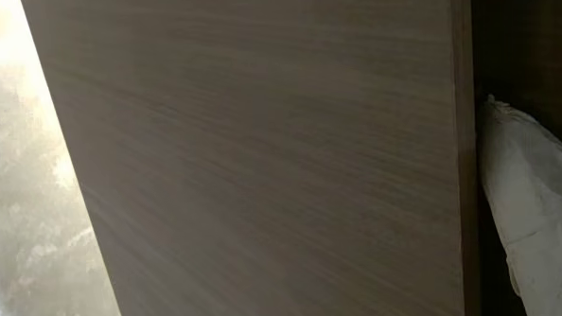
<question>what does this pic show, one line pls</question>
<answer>A close-up of a brown wood-grain panel with a pale mottled surface on one side and a crumpled whitish item in a dark space on the other.</answer>
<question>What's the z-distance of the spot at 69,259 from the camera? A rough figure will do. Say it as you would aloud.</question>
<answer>five hundred forty millimetres</answer>
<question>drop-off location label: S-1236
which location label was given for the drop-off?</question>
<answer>S-1236</answer>
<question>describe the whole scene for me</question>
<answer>A flat brown panel with a streaky wood-grain look fills most of the view. To its right is a dark gap with a crumpled whitish item in it, and a bright, mottled pale surface shows along the left edge.</answer>
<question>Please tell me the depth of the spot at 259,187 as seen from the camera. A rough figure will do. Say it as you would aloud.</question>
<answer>one hundred eighty millimetres</answer>
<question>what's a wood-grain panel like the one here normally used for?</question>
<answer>Panels like this are normally used to make furniture such as cabinets, doors or drawers.</answer>
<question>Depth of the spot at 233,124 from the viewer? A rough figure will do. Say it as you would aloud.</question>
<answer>one hundred seventy-eight millimetres</answer>
